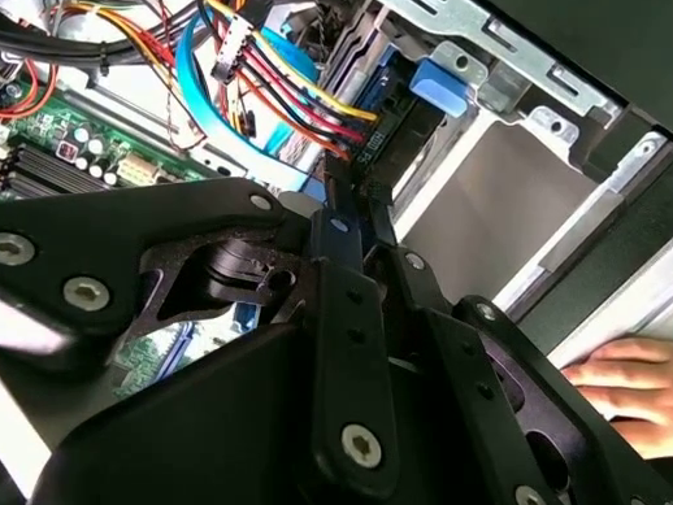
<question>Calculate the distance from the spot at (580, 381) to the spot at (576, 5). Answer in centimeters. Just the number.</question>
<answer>35.0</answer>
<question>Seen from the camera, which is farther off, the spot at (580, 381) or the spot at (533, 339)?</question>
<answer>spot at (580, 381)</answer>
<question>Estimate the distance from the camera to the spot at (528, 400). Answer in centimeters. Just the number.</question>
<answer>10.7</answer>
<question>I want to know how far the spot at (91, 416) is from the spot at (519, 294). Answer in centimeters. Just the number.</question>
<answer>14.2</answer>
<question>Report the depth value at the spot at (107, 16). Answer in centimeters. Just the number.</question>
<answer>21.8</answer>
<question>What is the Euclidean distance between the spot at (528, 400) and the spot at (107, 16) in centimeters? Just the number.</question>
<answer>22.4</answer>
